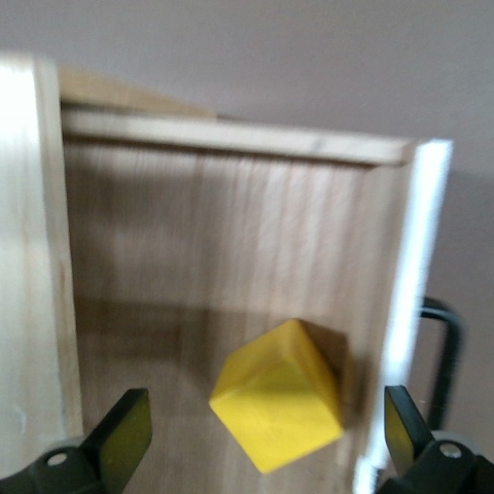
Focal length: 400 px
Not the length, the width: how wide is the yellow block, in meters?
0.058

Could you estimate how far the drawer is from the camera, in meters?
0.204

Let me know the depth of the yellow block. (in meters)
0.171

